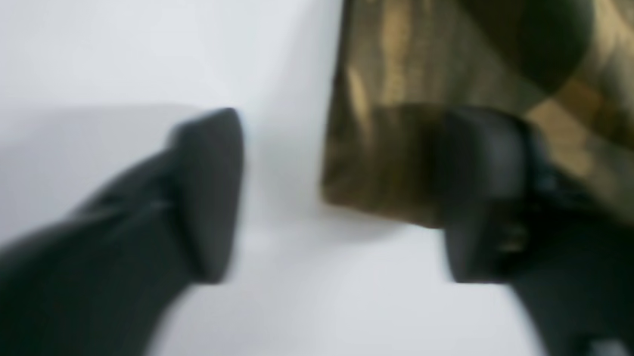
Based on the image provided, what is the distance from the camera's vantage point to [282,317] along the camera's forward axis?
13.0 cm

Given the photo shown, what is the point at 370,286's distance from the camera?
0.12m

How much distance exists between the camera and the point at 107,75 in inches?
4.98

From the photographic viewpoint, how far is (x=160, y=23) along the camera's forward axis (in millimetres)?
121

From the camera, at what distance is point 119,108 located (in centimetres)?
12.8

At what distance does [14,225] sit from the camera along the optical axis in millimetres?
141

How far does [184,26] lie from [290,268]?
77mm

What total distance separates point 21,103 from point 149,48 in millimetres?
46

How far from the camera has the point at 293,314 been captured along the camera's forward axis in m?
0.13

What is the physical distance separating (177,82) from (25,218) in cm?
6.9

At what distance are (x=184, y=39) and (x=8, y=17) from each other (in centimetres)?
5.6

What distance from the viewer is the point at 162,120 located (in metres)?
0.13

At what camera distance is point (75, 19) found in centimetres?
12.5

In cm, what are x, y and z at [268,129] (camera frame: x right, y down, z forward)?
(-1.4, -1.4, 12.0)

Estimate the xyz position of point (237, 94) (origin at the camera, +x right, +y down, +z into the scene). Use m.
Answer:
(-0.023, -0.024, 0.120)

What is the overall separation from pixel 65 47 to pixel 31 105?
0.02m

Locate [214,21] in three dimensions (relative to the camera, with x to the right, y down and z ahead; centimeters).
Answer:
(-2.9, -4.5, 11.8)
